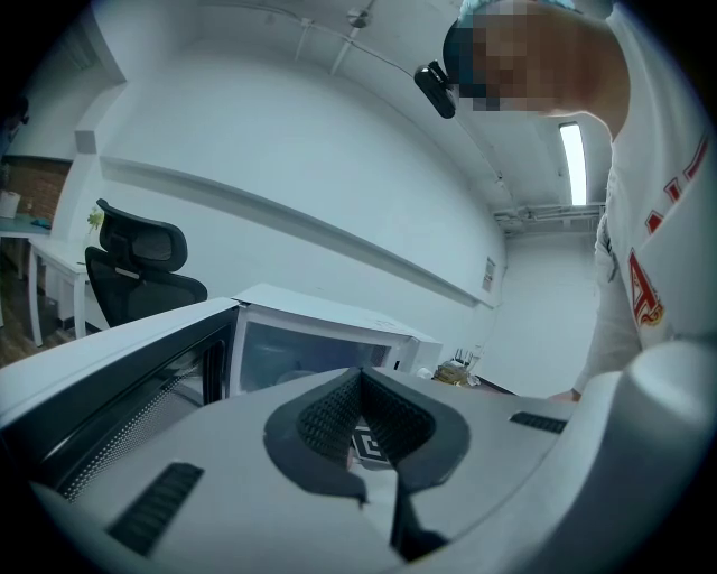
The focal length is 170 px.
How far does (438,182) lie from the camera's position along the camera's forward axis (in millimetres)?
1719

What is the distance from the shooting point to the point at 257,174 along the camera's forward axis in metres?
0.957

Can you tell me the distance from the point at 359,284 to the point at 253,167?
50.19 inches

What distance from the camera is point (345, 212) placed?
128.5 centimetres

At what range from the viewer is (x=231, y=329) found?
7.92 inches

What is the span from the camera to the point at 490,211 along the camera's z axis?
2.358 meters

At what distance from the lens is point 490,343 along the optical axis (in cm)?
268.4

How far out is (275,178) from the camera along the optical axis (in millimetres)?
1019

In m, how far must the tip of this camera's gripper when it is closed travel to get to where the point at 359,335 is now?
0.202

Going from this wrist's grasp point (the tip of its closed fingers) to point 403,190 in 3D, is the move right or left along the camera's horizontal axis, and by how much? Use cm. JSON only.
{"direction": "right", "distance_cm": 43.1}

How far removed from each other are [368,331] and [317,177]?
1.292 meters

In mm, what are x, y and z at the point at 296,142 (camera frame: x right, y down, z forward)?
(-489, -1112, 1033)

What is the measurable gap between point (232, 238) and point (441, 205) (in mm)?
2126

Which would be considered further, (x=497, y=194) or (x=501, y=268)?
(x=501, y=268)

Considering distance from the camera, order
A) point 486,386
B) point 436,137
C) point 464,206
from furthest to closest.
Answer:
point 486,386 > point 464,206 > point 436,137

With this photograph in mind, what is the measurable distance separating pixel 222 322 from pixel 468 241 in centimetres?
262.6

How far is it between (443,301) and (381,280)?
102.3cm

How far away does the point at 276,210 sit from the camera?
117.3 cm

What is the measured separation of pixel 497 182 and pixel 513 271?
1858mm

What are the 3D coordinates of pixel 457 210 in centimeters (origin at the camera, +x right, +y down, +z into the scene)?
(127.9, -99.1, 191.4)

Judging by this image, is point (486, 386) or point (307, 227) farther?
point (486, 386)

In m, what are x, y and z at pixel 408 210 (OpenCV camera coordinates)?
(0.484, -0.753, 1.555)

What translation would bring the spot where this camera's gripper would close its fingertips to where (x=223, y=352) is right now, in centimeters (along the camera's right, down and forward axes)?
(-19.1, 3.7, 7.3)

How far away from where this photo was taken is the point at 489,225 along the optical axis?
235.3 cm

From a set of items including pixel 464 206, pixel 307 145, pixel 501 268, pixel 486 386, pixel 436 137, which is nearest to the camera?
pixel 307 145

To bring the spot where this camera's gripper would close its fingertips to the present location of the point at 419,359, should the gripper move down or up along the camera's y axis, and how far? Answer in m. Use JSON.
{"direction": "down", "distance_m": 0.105}

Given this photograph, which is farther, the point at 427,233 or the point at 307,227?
the point at 427,233
